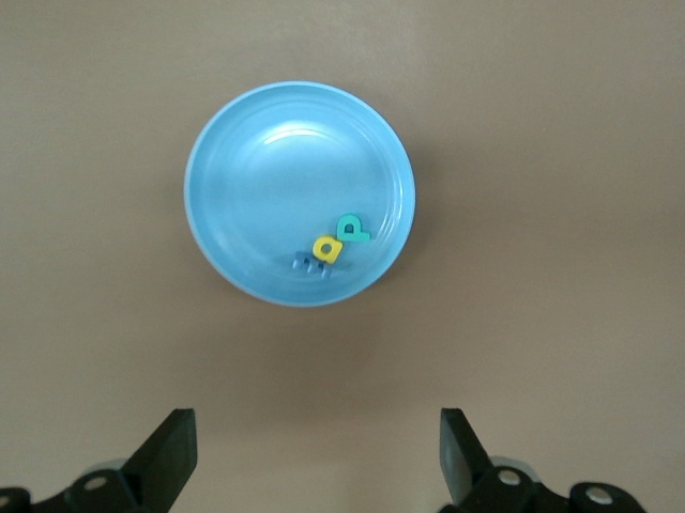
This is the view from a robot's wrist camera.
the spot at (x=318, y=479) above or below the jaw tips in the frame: Below.
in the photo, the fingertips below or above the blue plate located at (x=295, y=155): Below.
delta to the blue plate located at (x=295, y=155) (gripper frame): Left: 3 centimeters, up: 14 centimeters, forward: 21 centimeters.
